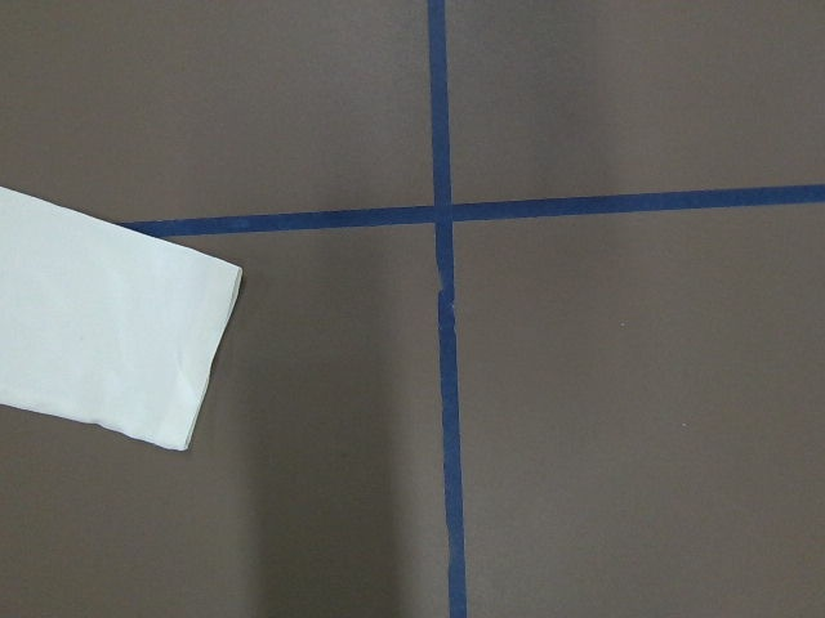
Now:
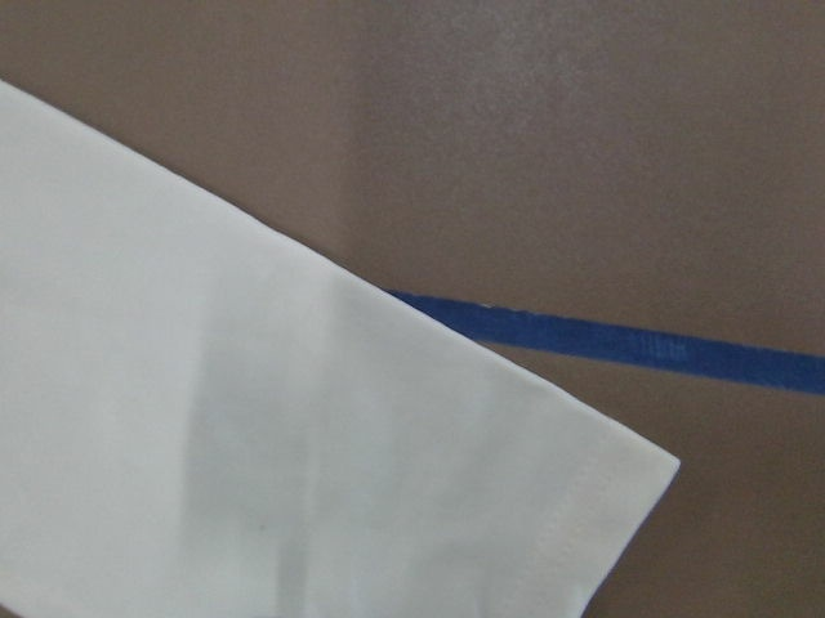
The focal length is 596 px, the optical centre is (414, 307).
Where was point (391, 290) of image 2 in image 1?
[120, 222]
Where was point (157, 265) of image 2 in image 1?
[18, 234]
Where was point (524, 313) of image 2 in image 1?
[179, 220]
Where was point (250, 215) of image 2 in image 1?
[53, 202]
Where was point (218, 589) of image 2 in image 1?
[72, 371]
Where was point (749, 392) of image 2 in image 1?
[281, 234]
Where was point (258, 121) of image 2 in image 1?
[48, 159]
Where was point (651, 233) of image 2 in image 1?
[227, 173]
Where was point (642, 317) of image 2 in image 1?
[230, 211]
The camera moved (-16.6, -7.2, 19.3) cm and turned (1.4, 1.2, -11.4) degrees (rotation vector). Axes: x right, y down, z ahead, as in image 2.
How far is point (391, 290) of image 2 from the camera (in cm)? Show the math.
Same point in image 1: (120, 222)
Lens distortion: small
With the camera's turn undone = (120, 222) rotated by (-1.4, -1.2, 11.4) degrees = (127, 178)
Shift in x = 127 − 391 = -264 px
Pixels from centre = 127 − 414 = -287 px
Depth = (focal length × move right − pixels from centre × move ahead) ÷ shift = (596 × (-16.6) − (-287) × 19.3) ÷ (-264) = (-9893.6 − (-5539.1)) ÷ (-264) = -4354.5 ÷ (-264) = 16.5 cm
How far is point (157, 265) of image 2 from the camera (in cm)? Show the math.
Same point in image 1: (18, 234)
Lens distortion: small
With the camera's turn undone = (18, 234) rotated by (-1.4, -1.2, 11.4) degrees = (23, 169)
Shift in x = 23 − 157 = -134 px
Pixels from centre = 23 − 414 = -391 px
Depth = (focal length × move right − pixels from centre × move ahead) ÷ shift = (596 × (-16.6) − (-391) × 19.3) ÷ (-134) = (-9893.6 − (-7546.3)) ÷ (-134) = -2347.3 ÷ (-134) = 17.5 cm
